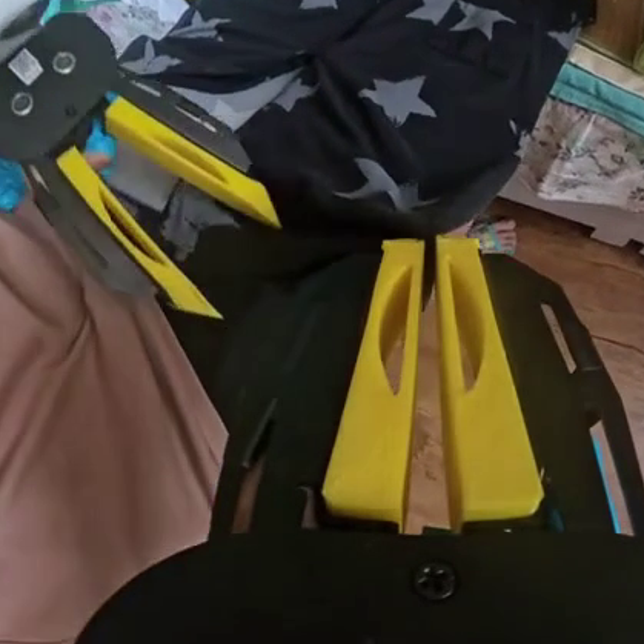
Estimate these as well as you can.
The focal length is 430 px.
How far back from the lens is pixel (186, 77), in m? 0.468 metres
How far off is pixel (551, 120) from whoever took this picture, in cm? 54.4 centimetres
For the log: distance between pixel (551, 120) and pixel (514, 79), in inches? 7.0 inches
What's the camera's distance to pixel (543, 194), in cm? 69.1 centimetres
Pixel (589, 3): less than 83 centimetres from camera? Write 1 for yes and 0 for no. 1
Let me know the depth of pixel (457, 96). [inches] 16.1 inches
